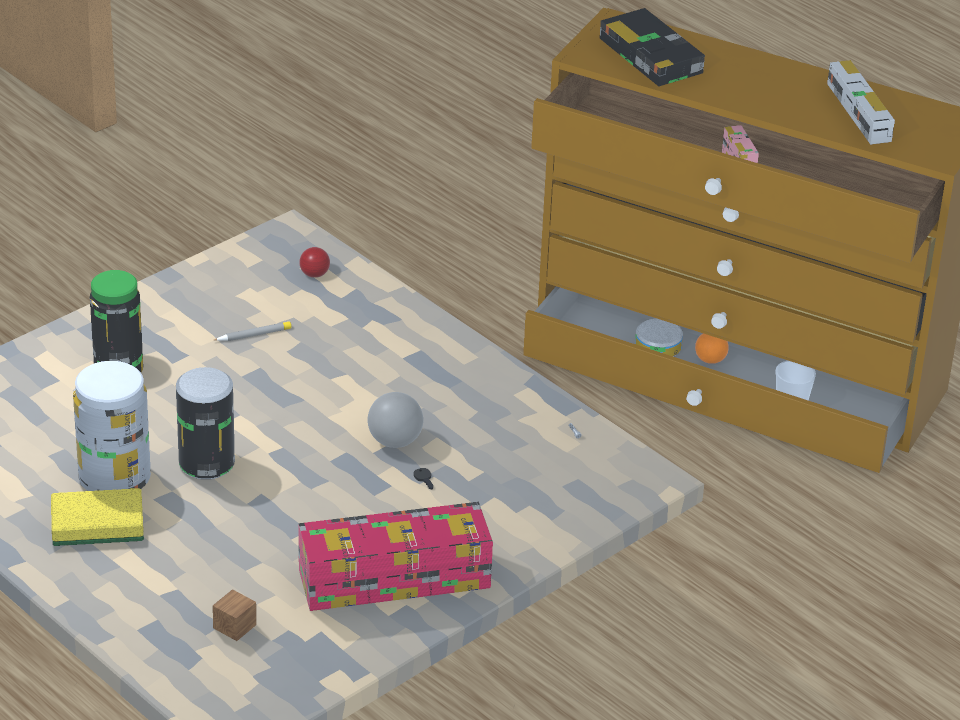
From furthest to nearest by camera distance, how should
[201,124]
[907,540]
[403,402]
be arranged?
[201,124]
[907,540]
[403,402]

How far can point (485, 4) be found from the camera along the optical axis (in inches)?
236.19

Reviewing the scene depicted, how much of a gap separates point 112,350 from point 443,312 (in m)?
0.440

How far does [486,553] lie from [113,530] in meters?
0.429

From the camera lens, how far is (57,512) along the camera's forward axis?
3136mm

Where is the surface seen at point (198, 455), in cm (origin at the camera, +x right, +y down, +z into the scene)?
(-32.8, 11.1, 320.5)

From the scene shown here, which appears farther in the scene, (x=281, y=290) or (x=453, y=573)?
(x=281, y=290)

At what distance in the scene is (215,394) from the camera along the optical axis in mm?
3164

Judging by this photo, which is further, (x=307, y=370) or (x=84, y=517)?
(x=307, y=370)

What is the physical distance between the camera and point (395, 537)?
10.018 feet

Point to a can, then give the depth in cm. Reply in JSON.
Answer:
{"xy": [205, 423], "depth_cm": 317.6}

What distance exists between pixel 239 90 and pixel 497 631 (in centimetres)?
170.4

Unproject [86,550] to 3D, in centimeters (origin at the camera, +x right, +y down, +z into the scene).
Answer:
(-44.7, 21.7, 312.4)

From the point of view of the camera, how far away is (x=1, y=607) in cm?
440.0

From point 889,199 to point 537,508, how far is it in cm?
157.5

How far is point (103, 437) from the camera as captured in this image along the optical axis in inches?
123.53

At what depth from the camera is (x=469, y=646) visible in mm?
4366

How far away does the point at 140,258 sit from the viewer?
204.20 inches
